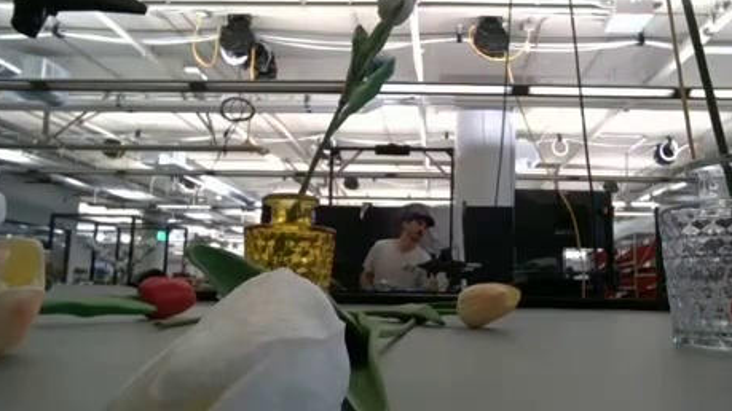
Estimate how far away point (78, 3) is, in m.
0.48
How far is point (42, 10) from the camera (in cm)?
50.7
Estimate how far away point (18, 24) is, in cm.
48.9
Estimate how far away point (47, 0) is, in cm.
48.1
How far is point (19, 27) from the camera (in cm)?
49.2
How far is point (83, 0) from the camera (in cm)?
48.1
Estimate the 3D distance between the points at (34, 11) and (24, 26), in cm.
2.1
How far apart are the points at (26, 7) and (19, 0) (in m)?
0.008
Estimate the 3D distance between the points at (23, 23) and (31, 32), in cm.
1.0
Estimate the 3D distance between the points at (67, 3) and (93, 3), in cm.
2.0
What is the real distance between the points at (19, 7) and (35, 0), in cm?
1.4
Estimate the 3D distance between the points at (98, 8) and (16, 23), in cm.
7.5
